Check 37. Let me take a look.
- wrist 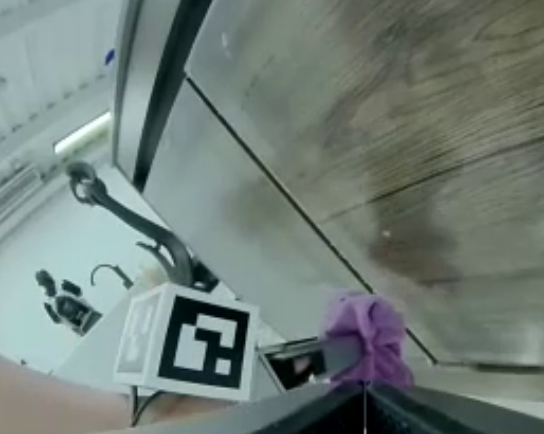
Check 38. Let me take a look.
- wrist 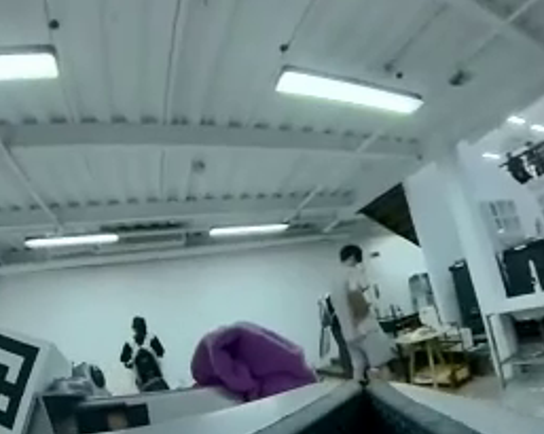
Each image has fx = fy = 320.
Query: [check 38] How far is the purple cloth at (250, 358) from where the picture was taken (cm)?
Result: 19.3
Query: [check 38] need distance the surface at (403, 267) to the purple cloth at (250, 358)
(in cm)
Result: 526.7
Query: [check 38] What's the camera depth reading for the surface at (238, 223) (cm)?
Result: 472.3
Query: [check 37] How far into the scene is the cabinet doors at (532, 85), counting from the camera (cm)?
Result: 11.6
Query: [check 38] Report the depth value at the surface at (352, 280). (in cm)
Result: 292.9
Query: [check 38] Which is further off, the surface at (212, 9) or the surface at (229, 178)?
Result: surface at (229, 178)
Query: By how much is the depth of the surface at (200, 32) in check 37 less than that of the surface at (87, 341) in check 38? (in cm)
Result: 405.6
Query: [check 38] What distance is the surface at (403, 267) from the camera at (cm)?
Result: 493.5
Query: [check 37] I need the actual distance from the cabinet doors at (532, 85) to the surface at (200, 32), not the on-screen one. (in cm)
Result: 25.0
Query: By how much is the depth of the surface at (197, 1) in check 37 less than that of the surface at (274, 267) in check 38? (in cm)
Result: 497.3
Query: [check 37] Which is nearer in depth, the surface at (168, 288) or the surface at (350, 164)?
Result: surface at (168, 288)
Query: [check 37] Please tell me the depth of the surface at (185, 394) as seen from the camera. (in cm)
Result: 18.7
